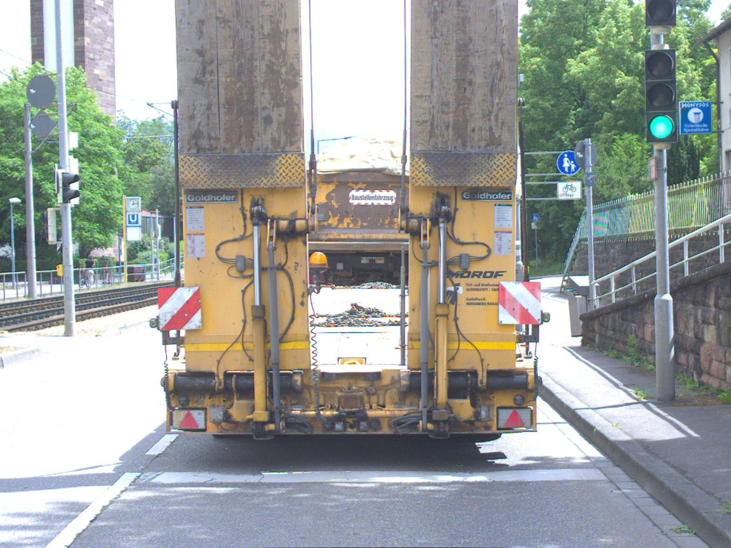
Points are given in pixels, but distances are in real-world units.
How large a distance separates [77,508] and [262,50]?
3057 mm

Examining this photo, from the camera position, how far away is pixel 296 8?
9948 mm

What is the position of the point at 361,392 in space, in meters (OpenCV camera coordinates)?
(-0.03, 0.79, 10.41)

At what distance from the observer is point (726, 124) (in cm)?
4804

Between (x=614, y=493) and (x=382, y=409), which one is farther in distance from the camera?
(x=382, y=409)

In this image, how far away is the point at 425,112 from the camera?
1007 cm

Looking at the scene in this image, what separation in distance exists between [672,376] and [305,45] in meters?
7.95

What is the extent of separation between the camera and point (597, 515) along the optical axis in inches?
354

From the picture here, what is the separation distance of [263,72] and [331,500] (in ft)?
8.94

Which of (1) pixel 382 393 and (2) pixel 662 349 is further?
(2) pixel 662 349

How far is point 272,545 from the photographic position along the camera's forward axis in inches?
321

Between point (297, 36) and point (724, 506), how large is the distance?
394 cm

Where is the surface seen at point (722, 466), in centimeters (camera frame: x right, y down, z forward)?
(226, 121, 990)

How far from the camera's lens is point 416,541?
817cm

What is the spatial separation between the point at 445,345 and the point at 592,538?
2247 millimetres

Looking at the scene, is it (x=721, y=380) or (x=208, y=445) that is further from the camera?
(x=721, y=380)

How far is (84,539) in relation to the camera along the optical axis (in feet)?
27.2

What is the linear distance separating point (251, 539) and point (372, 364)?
8.78ft

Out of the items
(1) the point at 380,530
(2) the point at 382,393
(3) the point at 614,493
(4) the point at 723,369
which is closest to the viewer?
(1) the point at 380,530

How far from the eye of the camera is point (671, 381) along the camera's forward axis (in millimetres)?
16136

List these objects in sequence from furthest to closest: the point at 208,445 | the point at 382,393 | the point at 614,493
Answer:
the point at 208,445 → the point at 382,393 → the point at 614,493

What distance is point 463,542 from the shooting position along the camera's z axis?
8.27 metres

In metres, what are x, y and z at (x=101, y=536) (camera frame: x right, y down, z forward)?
(-1.41, 1.39, 8.36)
